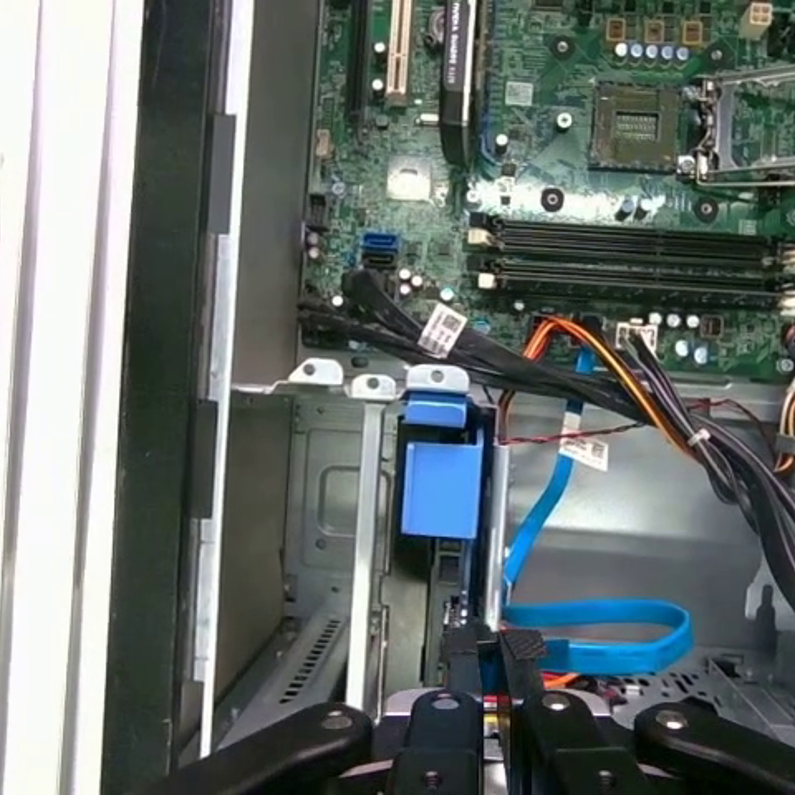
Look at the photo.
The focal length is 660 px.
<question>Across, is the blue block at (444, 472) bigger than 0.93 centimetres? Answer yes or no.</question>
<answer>yes</answer>
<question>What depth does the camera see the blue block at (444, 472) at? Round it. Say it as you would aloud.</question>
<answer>nineteen centimetres</answer>
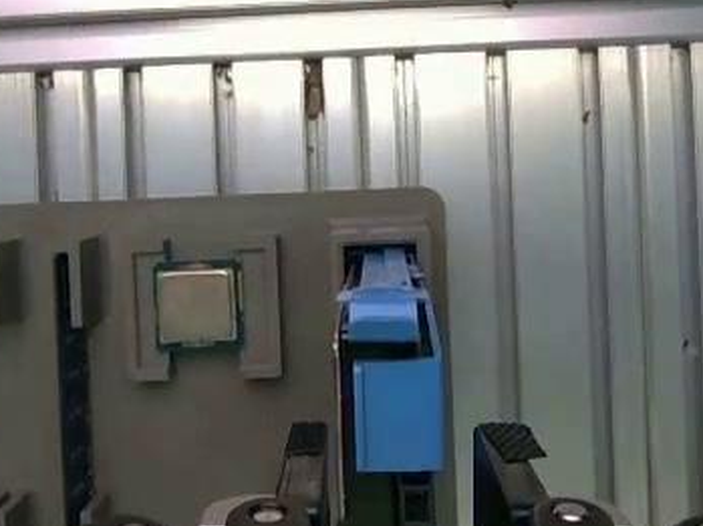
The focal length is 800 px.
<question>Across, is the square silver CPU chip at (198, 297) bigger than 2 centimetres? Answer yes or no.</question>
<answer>yes</answer>
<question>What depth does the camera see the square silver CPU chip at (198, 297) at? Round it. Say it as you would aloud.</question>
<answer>thirty-three centimetres</answer>
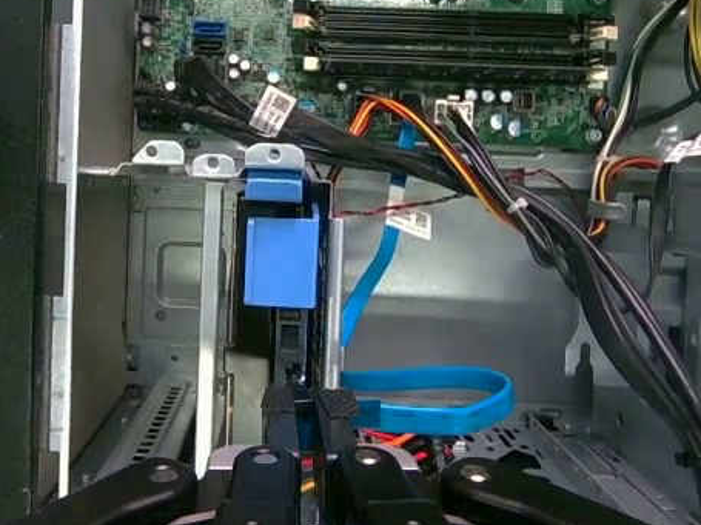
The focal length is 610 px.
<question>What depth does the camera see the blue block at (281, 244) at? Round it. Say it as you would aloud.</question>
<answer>eighteen centimetres</answer>
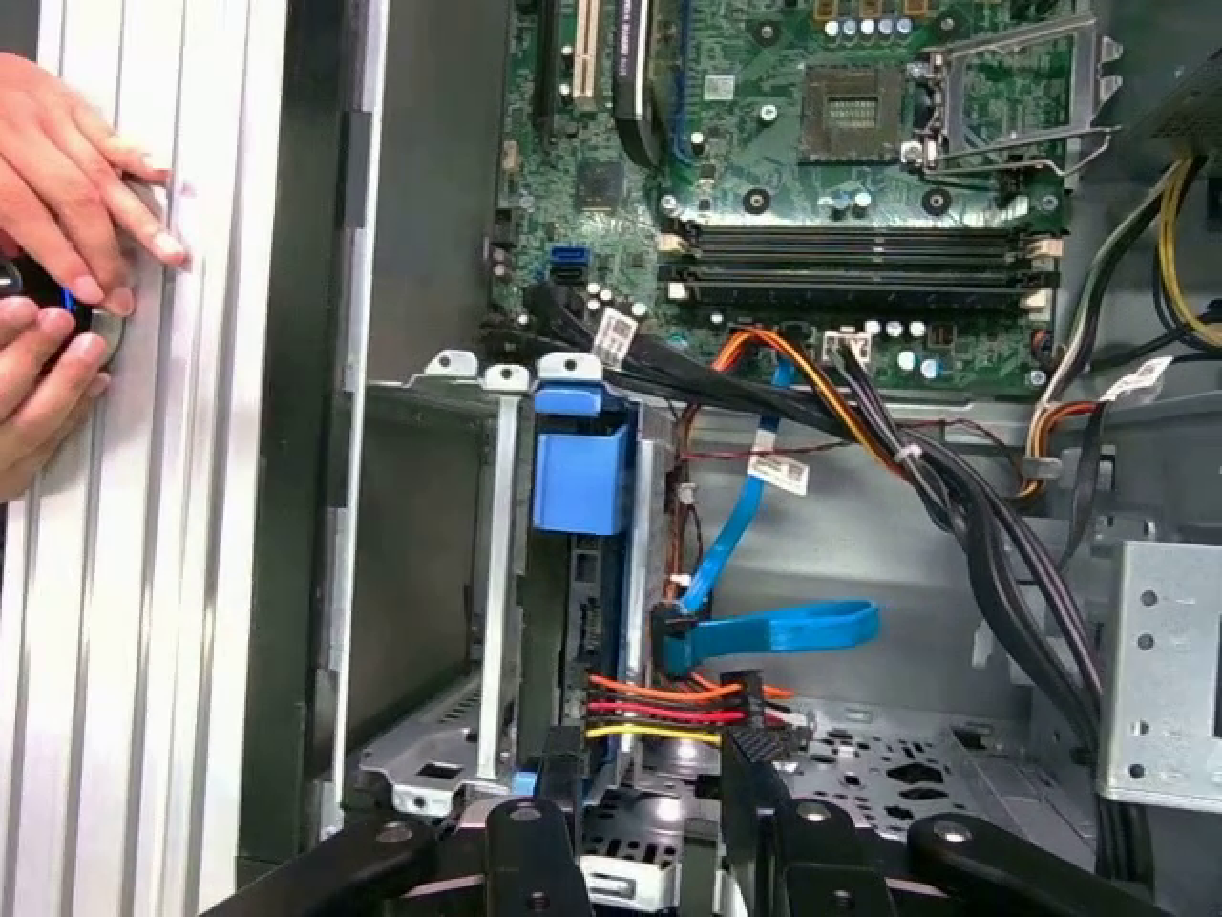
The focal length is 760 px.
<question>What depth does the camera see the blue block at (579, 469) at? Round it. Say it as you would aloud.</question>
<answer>twenty-one centimetres</answer>
